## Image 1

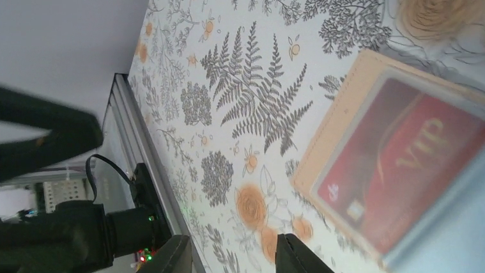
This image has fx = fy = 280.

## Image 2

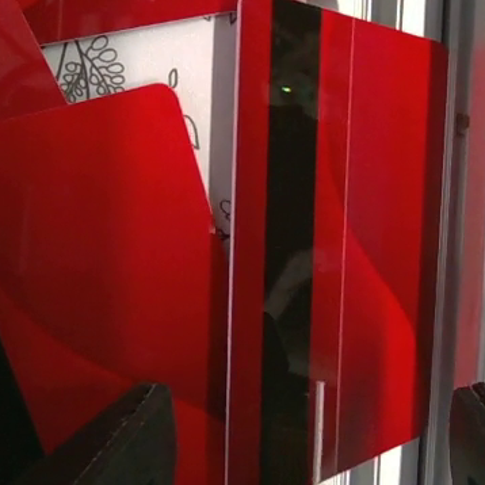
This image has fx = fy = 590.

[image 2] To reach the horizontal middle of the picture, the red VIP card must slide left.
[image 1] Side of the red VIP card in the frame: right.
